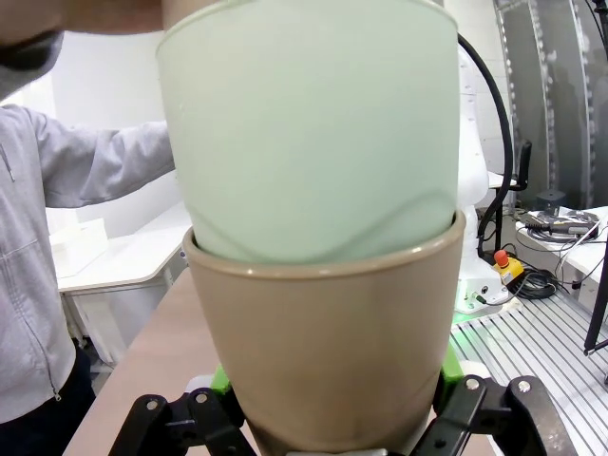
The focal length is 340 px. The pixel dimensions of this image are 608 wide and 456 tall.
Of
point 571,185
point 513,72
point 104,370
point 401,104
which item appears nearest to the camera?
point 401,104

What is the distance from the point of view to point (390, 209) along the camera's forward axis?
70 mm

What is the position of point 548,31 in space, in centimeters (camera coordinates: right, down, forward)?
(231.2, -193.6, 227.0)

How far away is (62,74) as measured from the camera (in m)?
1.496

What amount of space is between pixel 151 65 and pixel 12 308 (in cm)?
319.8

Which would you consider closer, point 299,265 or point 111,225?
point 299,265

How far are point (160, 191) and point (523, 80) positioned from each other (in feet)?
12.803

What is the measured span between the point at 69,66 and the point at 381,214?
2.313m

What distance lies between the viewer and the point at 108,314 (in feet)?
5.999

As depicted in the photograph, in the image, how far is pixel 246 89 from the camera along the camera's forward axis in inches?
2.36

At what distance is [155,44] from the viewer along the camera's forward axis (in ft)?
9.583

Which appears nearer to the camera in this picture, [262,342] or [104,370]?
[262,342]

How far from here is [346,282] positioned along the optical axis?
0.226ft

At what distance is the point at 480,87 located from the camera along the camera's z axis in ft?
10.808

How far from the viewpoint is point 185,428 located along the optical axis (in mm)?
90

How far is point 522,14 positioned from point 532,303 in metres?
3.436

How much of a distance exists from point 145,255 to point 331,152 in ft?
4.488

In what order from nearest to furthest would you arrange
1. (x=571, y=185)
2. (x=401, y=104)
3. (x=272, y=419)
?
(x=401, y=104), (x=272, y=419), (x=571, y=185)

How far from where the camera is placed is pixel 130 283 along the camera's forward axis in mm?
1045

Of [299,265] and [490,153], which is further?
[490,153]

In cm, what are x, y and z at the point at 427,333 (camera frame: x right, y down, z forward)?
(3.2, 2.6, 8.3)

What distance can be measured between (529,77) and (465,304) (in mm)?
3386

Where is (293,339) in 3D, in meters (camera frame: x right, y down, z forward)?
(-0.003, 0.024, 0.076)
